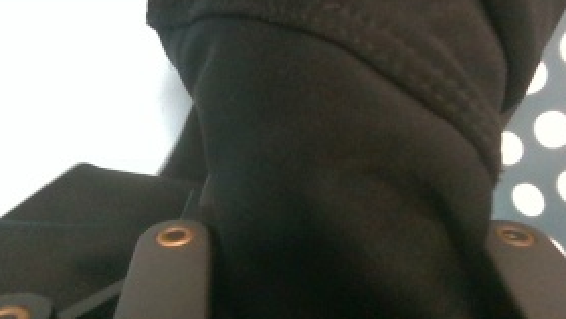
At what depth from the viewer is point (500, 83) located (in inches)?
2.91

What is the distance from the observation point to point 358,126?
0.214ft

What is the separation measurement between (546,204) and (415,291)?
0.358 feet

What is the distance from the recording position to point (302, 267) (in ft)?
0.219

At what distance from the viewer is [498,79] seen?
73mm

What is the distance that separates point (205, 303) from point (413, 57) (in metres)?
0.046

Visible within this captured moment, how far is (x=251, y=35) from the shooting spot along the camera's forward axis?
0.227 ft

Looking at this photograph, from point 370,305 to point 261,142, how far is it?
0.095ft

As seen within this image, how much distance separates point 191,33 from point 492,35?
5.2cm

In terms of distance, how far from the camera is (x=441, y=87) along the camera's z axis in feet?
0.219

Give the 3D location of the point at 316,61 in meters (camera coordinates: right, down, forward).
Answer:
(0.005, -0.015, 0.066)

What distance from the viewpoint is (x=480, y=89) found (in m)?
0.071

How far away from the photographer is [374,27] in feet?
0.214

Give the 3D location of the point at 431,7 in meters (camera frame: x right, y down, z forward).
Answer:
(0.023, -0.024, 0.067)

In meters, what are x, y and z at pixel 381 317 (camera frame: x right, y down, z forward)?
(0.014, 0.023, 0.065)

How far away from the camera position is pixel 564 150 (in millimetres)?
155
